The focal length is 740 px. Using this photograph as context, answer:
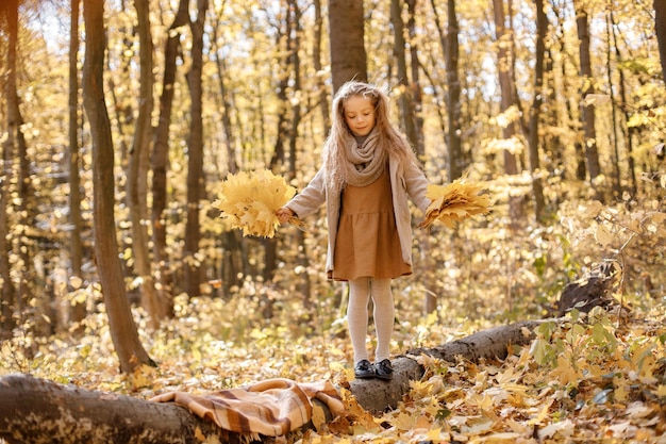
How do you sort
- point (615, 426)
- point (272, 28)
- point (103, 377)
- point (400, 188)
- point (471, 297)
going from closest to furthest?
point (615, 426)
point (400, 188)
point (103, 377)
point (471, 297)
point (272, 28)

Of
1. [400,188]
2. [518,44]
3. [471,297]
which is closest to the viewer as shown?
[400,188]

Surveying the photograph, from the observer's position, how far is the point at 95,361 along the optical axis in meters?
9.49

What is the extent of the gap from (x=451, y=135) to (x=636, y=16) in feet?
12.4

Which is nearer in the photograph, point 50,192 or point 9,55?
point 9,55

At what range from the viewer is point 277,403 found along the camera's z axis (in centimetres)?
415

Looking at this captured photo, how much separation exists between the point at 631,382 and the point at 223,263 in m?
33.2

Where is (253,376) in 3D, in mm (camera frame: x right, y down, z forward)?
(-768, 1494, 7180)

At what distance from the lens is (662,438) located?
2973mm

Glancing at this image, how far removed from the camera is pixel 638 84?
17391mm

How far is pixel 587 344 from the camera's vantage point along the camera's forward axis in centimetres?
476

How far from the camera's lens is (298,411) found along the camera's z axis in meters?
4.04

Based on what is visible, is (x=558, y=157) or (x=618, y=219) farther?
(x=558, y=157)

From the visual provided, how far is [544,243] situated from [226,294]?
20.6m

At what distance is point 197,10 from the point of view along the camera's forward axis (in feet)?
48.7

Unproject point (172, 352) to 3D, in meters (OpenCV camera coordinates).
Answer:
(-2.19, 1.79, 10.15)

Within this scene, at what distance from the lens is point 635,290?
465 inches

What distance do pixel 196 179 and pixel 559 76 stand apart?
32.2 feet

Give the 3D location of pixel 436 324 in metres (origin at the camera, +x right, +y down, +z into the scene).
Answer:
(1.40, 1.38, 9.98)

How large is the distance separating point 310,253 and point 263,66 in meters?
9.73

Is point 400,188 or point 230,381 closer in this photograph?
point 400,188

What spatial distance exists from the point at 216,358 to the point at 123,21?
7.38 metres

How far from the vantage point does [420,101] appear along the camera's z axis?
17922mm
